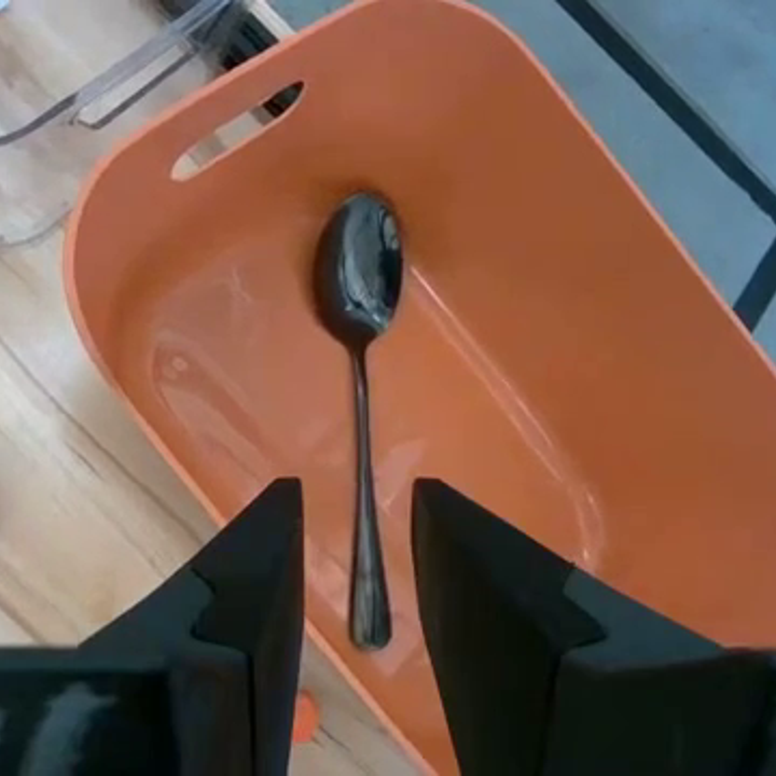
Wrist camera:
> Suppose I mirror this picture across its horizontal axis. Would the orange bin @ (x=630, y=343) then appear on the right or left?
Right.
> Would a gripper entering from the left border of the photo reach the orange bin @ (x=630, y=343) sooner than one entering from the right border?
No.
